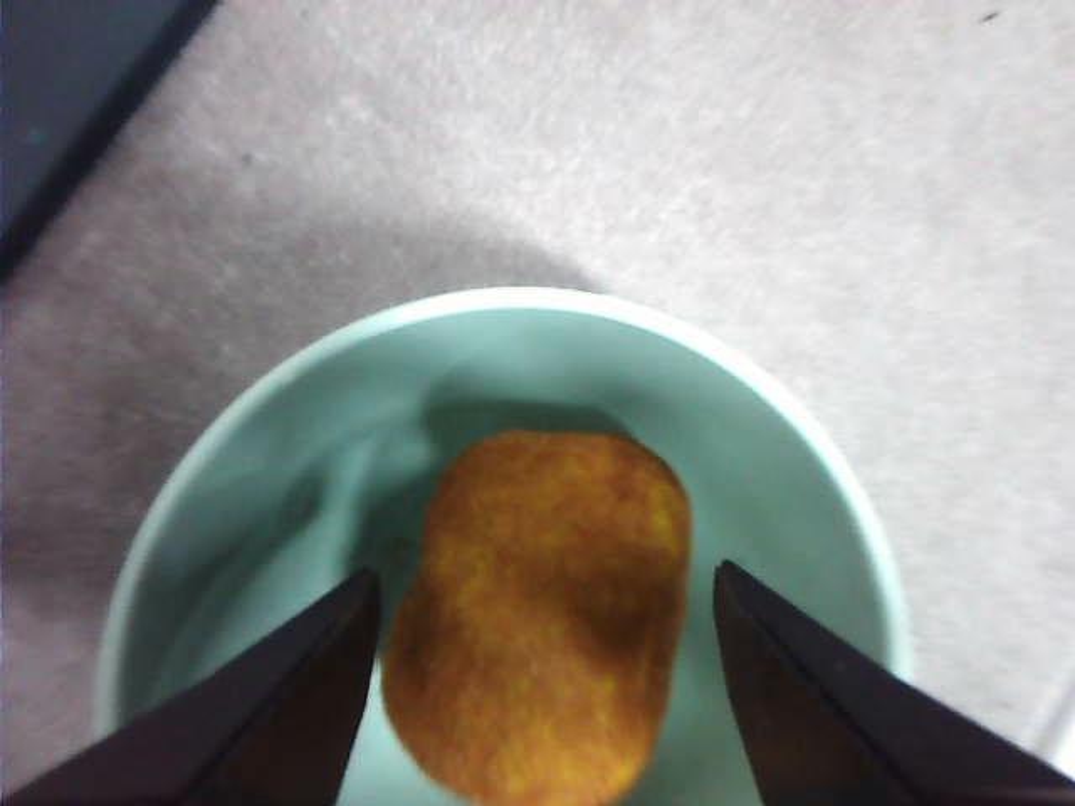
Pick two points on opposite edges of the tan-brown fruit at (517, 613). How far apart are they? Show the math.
Actual size ≈ 4.9 cm
Edges: (406, 593), (677, 642)
Size in pixels = √((677 - 406)² + (642 - 593)²) = 275 px
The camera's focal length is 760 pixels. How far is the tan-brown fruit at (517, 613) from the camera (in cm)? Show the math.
Depth = focal length · actual size / size in pixels = 760 · 4.9 / 275 = 13.5 cm
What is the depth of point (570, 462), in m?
0.135
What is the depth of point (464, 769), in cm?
12.5
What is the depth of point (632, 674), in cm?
12.8
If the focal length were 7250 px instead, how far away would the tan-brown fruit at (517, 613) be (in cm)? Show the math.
Depth = focal length · actual size / size in pixels = 7250 · 4.9 / 275 = 129.2 cm
